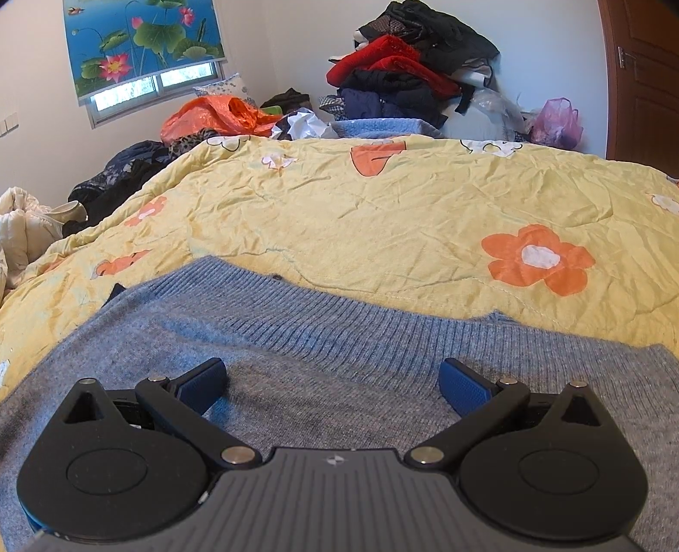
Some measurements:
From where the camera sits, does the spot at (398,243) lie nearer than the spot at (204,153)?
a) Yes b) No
a)
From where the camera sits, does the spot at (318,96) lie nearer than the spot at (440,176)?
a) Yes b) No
b)
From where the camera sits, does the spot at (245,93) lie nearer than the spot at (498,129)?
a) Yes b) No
b)
